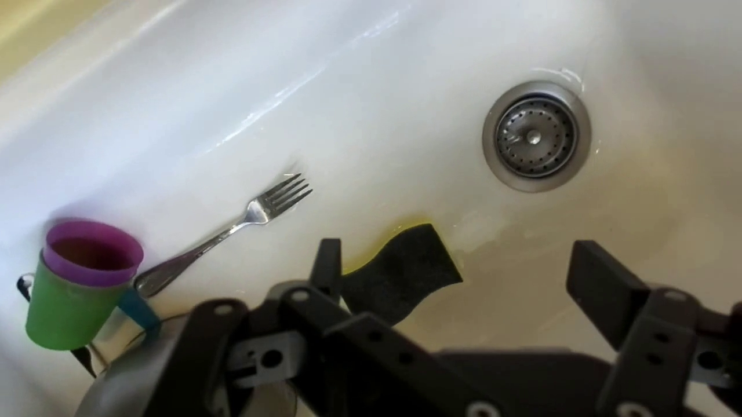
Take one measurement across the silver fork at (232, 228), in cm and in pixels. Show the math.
Physical size: about 20.4 cm
Opposite edges: (136, 290), (305, 182)
Size in pixels = sqrt((305 - 136)^2 + (290 - 182)^2) = 201 px
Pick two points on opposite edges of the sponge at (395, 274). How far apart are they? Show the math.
Physical size: about 6.7 cm
Opposite edges: (380, 250), (416, 306)
Size in pixels = sqrt((416 - 380)^2 + (306 - 250)^2) = 67 px
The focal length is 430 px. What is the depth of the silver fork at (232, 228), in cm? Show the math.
Distance = focal length * physical size / size in pixels = 430 * 20.4 / 201 = 43.6 cm
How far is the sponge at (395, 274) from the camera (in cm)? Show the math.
Distance = focal length * physical size / size in pixels = 430 * 6.7 / 67 = 43.0 cm
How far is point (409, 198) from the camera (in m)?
0.432
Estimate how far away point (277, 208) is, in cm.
42.5
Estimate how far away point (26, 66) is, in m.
0.393
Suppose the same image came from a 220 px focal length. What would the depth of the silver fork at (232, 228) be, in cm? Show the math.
Distance = focal length * physical size / size in pixels = 220 * 20.4 / 201 = 22.3 cm
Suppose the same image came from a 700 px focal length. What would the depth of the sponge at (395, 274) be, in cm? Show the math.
Distance = focal length * physical size / size in pixels = 700 * 6.7 / 67 = 70.0 cm
